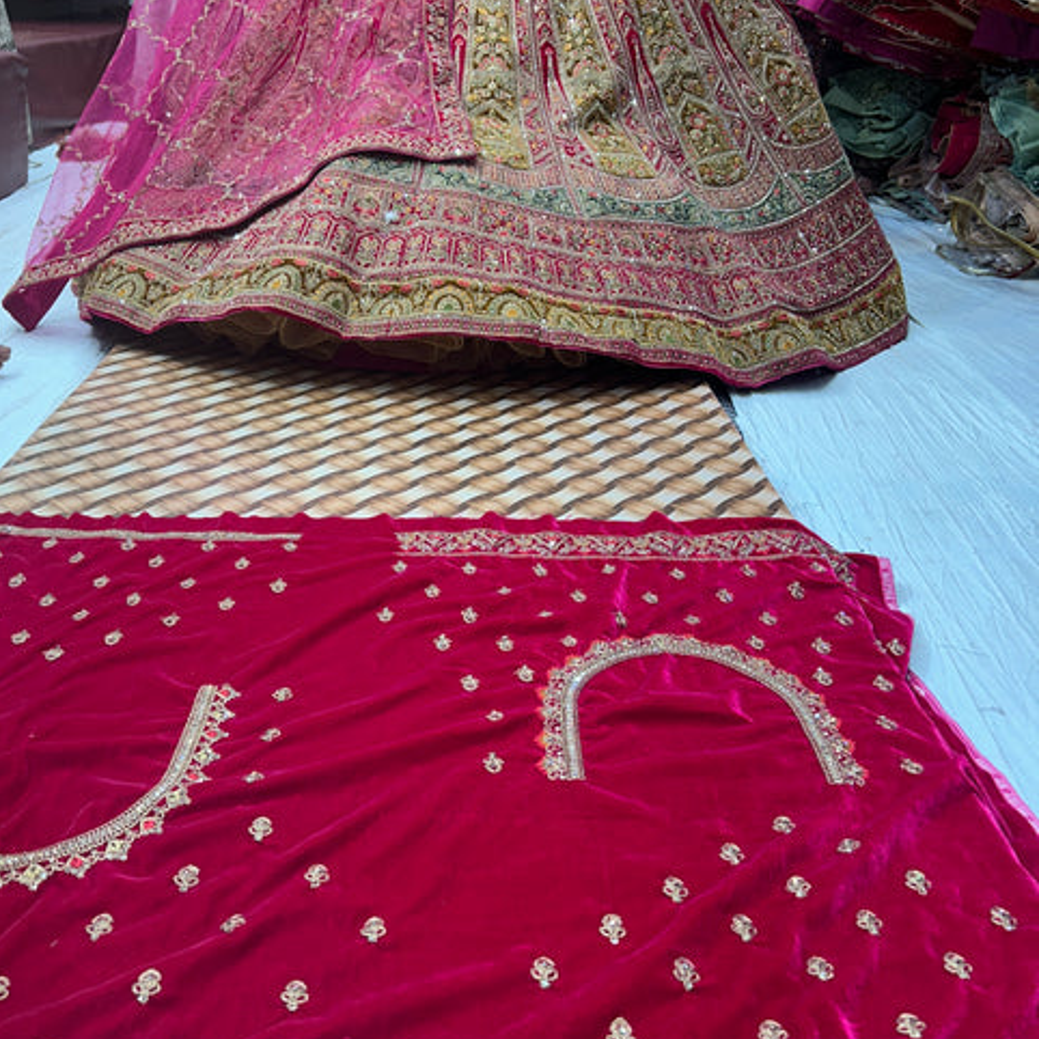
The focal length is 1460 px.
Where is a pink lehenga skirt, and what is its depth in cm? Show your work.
Position in the image: (576, 154)
Opposite edges: (91, 315), (796, 37)
Span in the image = sqrt((796 - 91)^2 + (315 - 37)^2) = 758 px
Real span: about 138.0 cm
Depth = focal length * real span / span in the image = 1460 * 138.0 / 758 = 265.8 cm
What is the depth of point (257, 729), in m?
1.650
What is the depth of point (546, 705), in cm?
169.0
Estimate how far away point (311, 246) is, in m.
2.372
